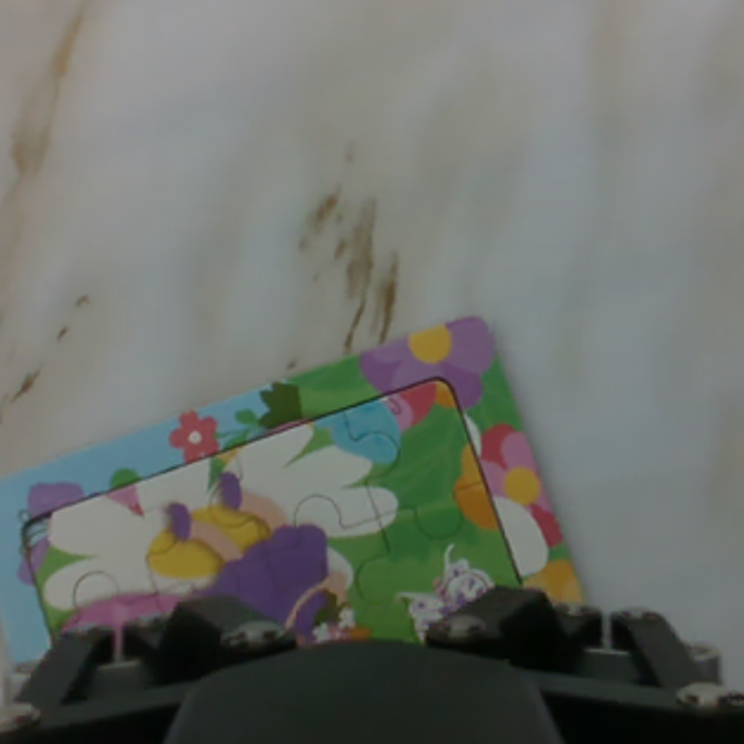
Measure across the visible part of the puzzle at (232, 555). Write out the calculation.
Physical size ≈ 14.7 cm
Opposite edges: (5, 631), (531, 456)
Size in the image = √((531 − 5)² + (631 − 456)²) = 554 px
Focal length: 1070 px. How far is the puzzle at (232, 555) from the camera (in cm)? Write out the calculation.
Distance = focal length × physical size / size in the image = 1070 × 14.7 / 554 = 28.4 cm
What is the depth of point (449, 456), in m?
0.28
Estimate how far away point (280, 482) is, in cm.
28.4
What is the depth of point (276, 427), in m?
0.29
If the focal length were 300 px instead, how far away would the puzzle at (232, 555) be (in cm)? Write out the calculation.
Distance = focal length × physical size / size in the image = 300 × 14.7 / 554 = 8.0 cm
